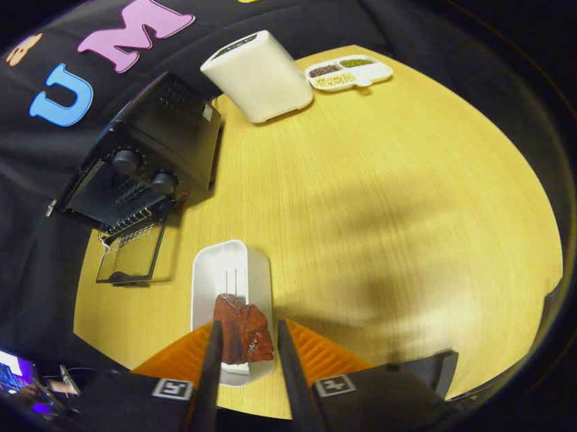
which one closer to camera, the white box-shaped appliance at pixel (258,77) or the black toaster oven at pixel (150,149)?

The black toaster oven.

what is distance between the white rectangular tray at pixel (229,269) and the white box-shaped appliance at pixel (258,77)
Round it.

About 31 centimeters.

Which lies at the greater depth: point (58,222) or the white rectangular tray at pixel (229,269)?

Point (58,222).

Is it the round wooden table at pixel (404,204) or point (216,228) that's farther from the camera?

Point (216,228).

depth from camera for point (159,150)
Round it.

About 24 centimeters.

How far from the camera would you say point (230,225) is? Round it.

About 30 centimeters.

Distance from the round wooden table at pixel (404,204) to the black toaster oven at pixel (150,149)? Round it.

About 30 centimeters.

